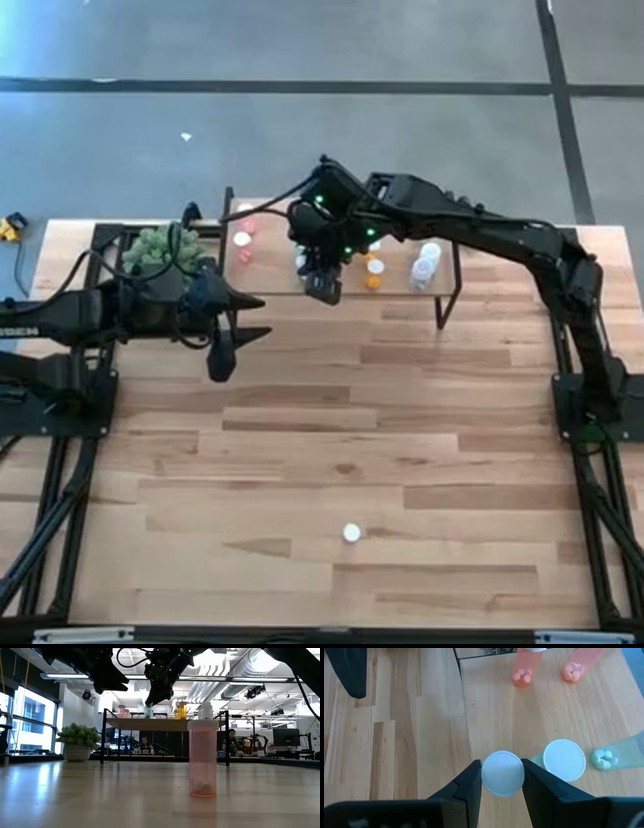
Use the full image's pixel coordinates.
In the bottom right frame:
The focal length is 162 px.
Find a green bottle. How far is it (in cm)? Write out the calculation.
Location: (565, 760)
Opposite edges: (545, 747), (583, 770)
Size in pixels = sqrt((583 - 545)^2 + (770 - 747)^2) = 44 px
Real size ≈ 2.7 cm
Depth = focal length * real size / size in pixels = 162 * 2.7 / 44 = 9.9 cm
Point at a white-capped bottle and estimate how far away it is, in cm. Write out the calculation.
Location: (502, 772)
Opposite edges: (503, 750), (503, 796)
Size in pixels = 796 - 750 = 46 px
Real size ≈ 2.7 cm
Depth = focal length * real size / size in pixels = 162 * 2.7 / 46 = 9.5 cm
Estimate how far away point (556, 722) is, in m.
0.18
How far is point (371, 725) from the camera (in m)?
0.33
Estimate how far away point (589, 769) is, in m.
0.16
